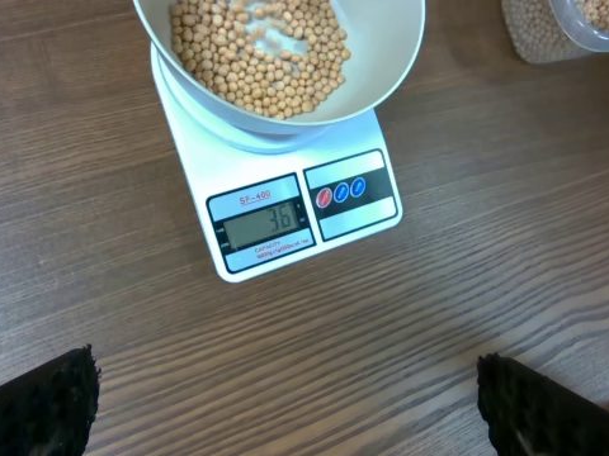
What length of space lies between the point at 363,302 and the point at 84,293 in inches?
7.88

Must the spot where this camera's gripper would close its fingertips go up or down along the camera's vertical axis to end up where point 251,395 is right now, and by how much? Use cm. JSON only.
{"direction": "down", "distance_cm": 8.6}

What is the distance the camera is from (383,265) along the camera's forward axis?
0.333 metres

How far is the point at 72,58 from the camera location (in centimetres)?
28.0

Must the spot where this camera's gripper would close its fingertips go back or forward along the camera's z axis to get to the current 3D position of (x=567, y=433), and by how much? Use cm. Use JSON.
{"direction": "back", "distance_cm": 2.5}

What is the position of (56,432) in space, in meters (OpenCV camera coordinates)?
(-0.050, 0.041, 0.081)

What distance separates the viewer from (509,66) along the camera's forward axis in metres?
0.395

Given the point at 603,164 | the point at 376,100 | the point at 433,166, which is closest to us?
the point at 376,100

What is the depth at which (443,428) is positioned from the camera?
334 mm

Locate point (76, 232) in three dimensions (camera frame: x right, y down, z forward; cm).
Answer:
(-15.1, 0.3, 26.9)

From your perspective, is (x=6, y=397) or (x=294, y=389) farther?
(x=294, y=389)

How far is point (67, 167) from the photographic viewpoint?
27.2cm

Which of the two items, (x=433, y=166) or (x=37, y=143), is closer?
(x=37, y=143)

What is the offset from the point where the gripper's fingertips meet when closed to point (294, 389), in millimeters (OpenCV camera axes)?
(-5, 85, 206)

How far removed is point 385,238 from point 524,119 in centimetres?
19.2

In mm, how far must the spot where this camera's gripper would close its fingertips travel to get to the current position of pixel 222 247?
193

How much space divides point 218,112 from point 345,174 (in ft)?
0.382

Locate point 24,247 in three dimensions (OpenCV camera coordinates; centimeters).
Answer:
(-18.0, 1.3, 25.9)

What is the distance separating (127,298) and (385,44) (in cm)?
23.9

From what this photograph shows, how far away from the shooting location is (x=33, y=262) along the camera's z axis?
0.260m

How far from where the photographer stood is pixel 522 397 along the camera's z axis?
0.083 meters

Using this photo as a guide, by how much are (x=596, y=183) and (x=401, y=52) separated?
0.956 feet

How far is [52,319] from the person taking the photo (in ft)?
0.852

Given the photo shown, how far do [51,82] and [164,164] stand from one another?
9.1cm

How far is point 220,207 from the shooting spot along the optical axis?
0.279m

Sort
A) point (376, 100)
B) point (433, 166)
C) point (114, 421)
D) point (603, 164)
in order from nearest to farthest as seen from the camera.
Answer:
point (376, 100)
point (114, 421)
point (433, 166)
point (603, 164)

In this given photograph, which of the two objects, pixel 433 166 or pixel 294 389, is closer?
pixel 294 389
